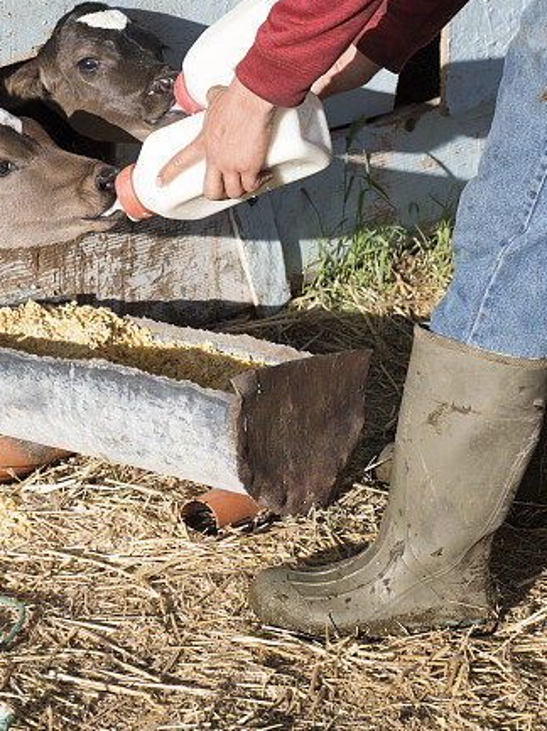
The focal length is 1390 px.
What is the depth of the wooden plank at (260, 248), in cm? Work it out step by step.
Endpoints: (247, 202), (275, 313)
True size ≈ 37.4 cm
Size in pixels = sqrt((275 - 247)^2 + (313 - 202)^2) = 114 px
Distance from the camera = focal length * true size / size in pixels = 1390 * 37.4 / 114 = 456.0 cm
